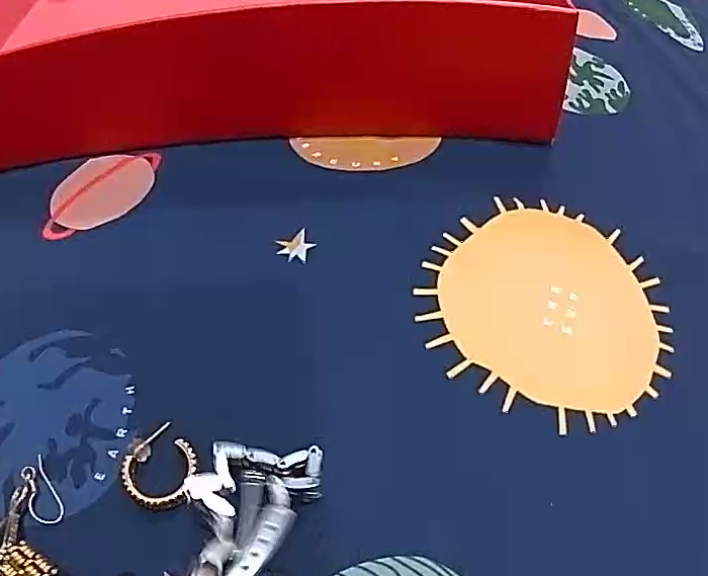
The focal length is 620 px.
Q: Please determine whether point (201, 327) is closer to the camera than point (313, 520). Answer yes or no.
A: no
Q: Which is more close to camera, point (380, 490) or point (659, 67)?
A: point (380, 490)
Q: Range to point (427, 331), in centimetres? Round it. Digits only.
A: 15
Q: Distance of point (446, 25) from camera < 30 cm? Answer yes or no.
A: yes
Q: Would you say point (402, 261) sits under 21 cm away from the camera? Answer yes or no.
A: yes
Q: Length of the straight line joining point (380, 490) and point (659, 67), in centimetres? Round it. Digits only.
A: 22
